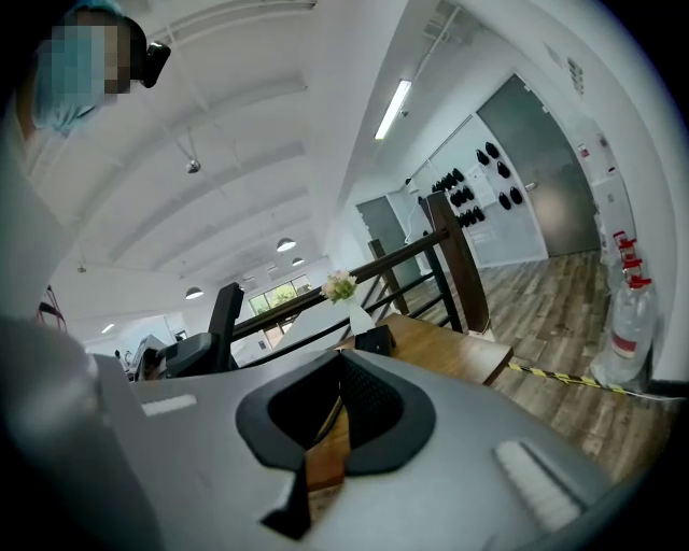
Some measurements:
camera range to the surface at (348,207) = 12.4 feet
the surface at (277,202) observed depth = 14.1 feet
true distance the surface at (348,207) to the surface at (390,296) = 10.9 feet
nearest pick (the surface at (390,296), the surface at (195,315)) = the surface at (390,296)
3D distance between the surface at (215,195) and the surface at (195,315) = 14.6 feet
